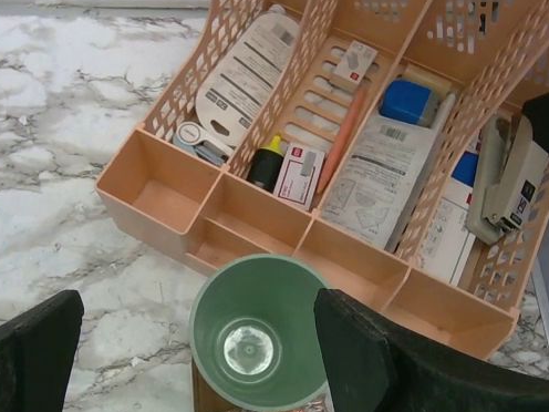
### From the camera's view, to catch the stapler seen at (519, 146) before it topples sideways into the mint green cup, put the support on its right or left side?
left

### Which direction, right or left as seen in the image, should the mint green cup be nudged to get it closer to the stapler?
right

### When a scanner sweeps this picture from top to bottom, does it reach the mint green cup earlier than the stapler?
no

